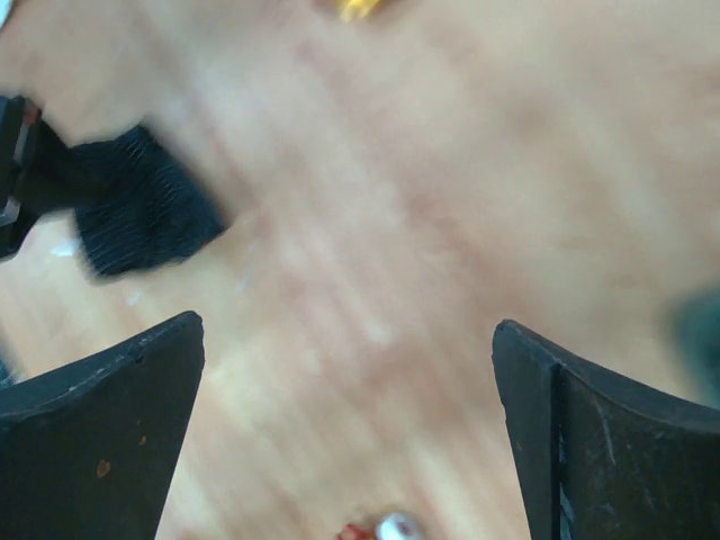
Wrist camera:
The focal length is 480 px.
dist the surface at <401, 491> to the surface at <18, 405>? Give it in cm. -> Straight-line distance, the surface at <401, 491> to the surface at <18, 405>: 30.6 centimetres.
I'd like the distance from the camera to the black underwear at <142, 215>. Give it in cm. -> The distance from the camera to the black underwear at <142, 215> is 36.5 centimetres.
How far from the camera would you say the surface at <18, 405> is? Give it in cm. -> The range from the camera to the surface at <18, 405> is 8.2 centimetres.
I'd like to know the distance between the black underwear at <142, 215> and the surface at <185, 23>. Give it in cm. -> The real-world distance between the black underwear at <142, 215> and the surface at <185, 23> is approximately 15.4 centimetres.
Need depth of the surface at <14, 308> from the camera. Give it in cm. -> The photo places the surface at <14, 308> at a depth of 41.1 centimetres.
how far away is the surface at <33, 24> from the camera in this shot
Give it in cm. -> Relative to the camera, the surface at <33, 24> sits at a depth of 40.3 centimetres.
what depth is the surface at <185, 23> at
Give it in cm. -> Seen from the camera, the surface at <185, 23> lies at a depth of 37.3 centimetres.
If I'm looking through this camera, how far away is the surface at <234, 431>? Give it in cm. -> The surface at <234, 431> sits 36.9 centimetres from the camera.
